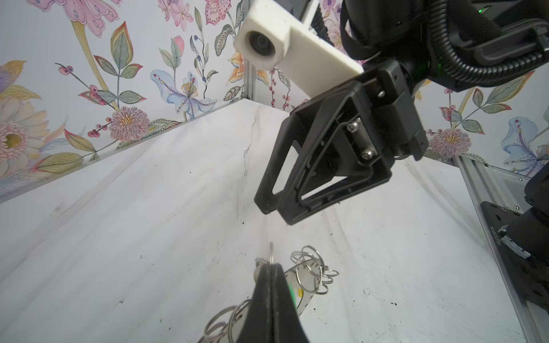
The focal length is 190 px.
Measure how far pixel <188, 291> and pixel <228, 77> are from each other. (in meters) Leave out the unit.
0.646
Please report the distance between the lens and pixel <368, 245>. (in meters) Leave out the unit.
0.305
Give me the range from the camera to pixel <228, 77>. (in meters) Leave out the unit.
0.699
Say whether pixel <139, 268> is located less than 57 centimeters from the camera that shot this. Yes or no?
Yes
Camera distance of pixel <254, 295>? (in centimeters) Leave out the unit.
7.3
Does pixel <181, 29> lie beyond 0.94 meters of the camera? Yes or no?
No
